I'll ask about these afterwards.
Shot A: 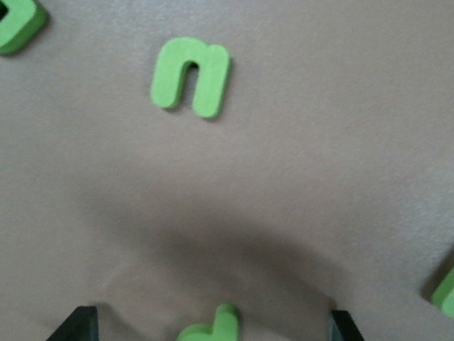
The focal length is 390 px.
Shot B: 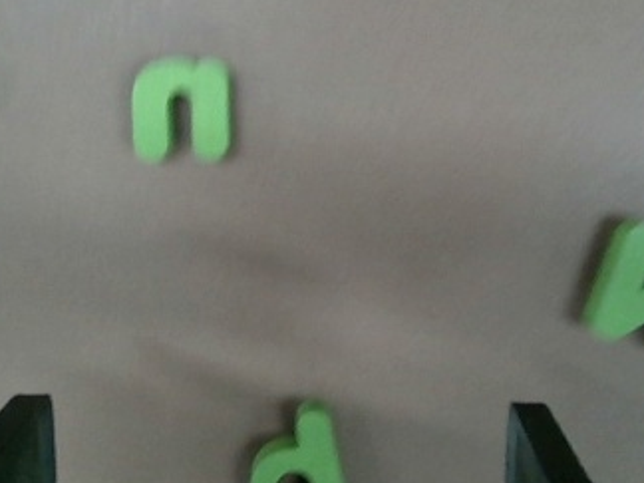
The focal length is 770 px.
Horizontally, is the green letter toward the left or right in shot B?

Right.

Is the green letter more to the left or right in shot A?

Left.

